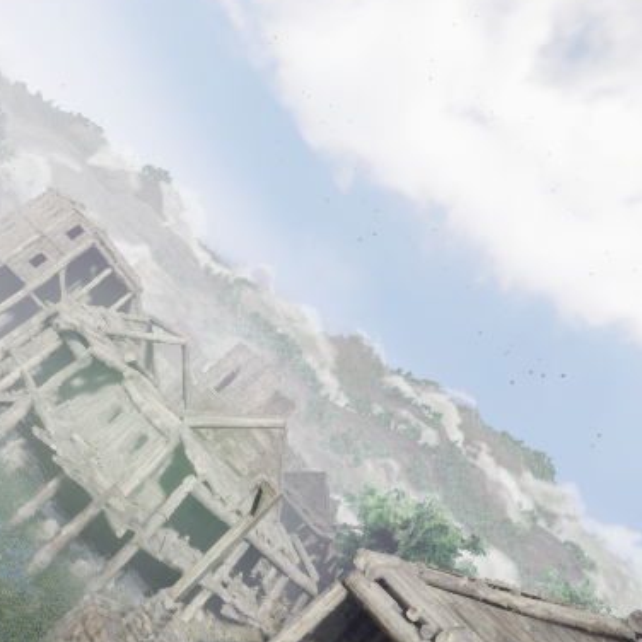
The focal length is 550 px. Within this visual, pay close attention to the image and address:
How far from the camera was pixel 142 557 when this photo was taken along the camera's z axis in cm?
2054

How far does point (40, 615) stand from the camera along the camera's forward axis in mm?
13584

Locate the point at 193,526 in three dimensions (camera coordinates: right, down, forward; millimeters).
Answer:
(-5216, 8225, 21967)

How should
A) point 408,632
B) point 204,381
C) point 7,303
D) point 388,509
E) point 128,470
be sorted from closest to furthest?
point 408,632 < point 128,470 < point 7,303 < point 388,509 < point 204,381

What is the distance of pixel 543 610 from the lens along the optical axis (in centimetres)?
1282

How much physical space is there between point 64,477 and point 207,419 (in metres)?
5.53

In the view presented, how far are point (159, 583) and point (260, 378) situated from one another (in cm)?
2045

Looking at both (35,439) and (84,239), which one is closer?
(35,439)

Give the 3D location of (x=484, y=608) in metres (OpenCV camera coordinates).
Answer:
(3.76, 6.73, 13.35)

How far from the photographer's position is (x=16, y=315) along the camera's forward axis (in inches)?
1356

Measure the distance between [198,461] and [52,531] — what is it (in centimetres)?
525

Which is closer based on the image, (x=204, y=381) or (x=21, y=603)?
(x=21, y=603)

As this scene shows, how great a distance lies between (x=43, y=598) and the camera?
47.2 ft

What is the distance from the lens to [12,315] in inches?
1351

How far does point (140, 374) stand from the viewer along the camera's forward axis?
76.9ft

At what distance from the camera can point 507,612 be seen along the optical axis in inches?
518

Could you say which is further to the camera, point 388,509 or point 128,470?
point 388,509

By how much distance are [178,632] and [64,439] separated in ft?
25.5

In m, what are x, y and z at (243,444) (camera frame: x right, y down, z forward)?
(-3.34, 5.10, 22.77)

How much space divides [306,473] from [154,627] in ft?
130

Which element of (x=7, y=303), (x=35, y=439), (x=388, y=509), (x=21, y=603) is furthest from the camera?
(x=388, y=509)

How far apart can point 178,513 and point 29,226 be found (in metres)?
22.9

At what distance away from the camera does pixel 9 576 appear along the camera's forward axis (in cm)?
1386
